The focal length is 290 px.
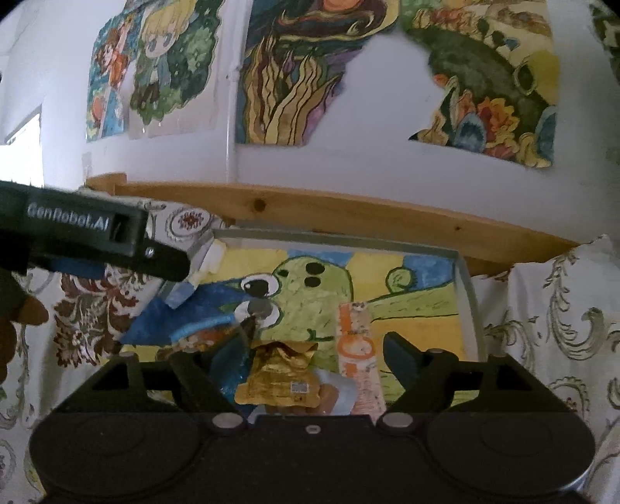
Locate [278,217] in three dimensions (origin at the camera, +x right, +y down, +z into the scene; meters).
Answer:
(-0.051, -0.071, 0.408)

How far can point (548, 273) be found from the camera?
0.770 feet

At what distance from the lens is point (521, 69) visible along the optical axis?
10.40 inches

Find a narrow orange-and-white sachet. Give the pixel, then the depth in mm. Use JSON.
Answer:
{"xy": [354, 341], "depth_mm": 246}

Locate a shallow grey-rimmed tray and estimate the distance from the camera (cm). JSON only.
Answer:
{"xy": [467, 286], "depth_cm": 29.5}

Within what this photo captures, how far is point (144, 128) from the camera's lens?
1.623 ft

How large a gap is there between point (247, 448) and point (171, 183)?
1.643ft

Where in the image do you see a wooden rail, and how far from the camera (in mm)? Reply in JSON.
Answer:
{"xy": [348, 213], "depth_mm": 376}

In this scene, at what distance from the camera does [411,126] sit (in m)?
0.364

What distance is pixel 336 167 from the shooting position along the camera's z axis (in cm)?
42.3

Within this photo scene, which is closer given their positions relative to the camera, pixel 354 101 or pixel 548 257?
pixel 548 257

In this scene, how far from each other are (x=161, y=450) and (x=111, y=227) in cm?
7.1

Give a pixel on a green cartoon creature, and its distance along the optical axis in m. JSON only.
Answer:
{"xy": [310, 294], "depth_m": 0.334}

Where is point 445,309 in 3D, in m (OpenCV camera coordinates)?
(0.148, 0.047, 0.302)

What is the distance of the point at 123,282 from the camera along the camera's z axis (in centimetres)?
31.1

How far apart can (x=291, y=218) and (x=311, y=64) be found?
0.811 feet

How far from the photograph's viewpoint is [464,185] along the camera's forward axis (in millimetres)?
372

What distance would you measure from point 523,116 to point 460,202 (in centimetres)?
17.6

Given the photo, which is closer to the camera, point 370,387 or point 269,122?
point 370,387

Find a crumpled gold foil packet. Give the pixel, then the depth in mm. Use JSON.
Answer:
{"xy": [279, 370], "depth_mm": 223}

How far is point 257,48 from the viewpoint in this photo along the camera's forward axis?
373 millimetres

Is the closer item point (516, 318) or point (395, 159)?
point (516, 318)
